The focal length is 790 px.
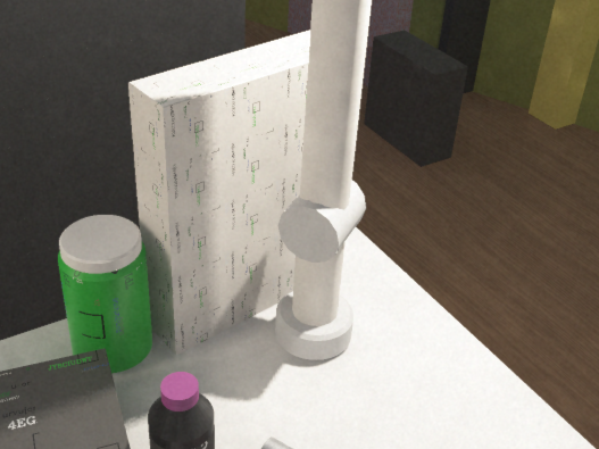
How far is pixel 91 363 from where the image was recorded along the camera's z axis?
72.7 centimetres

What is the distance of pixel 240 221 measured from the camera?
2.546ft

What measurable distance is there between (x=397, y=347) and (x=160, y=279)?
25.9cm

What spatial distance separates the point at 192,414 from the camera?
632mm

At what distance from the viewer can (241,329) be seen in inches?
33.48

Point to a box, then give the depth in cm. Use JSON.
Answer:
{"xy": [218, 185], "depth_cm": 73.2}

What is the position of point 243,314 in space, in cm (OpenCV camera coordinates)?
(-6.0, 9.6, 85.4)

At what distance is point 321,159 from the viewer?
27.31 inches

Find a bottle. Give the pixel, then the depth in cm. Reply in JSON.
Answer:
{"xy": [182, 440], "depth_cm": 63.0}

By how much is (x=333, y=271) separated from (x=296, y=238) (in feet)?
0.190

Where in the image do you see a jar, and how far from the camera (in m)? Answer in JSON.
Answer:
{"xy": [106, 289], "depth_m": 0.719}

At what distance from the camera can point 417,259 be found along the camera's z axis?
7.594ft

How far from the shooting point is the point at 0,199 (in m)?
1.085

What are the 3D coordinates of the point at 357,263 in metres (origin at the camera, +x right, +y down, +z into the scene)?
(0.069, 0.046, 0.951)

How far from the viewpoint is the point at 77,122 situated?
108.4cm
